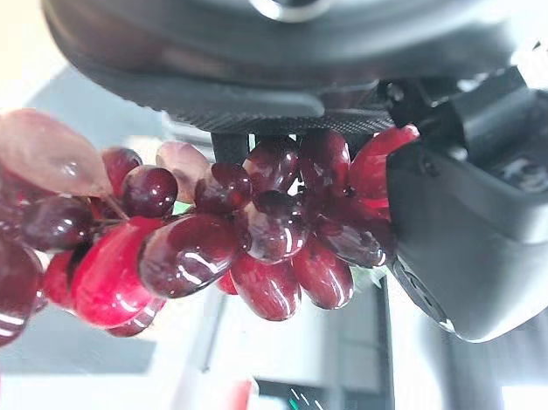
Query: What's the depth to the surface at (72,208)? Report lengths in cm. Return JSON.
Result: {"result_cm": 8.9}
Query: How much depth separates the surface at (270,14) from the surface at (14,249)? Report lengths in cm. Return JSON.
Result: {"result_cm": 4.1}
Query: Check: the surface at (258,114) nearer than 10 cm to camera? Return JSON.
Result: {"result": true}
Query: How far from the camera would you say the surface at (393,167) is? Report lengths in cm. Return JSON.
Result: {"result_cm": 6.9}
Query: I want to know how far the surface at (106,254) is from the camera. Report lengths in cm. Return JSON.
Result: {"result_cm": 8.4}
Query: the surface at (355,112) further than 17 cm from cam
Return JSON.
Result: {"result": false}
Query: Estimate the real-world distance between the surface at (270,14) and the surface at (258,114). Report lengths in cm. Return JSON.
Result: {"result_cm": 2.4}
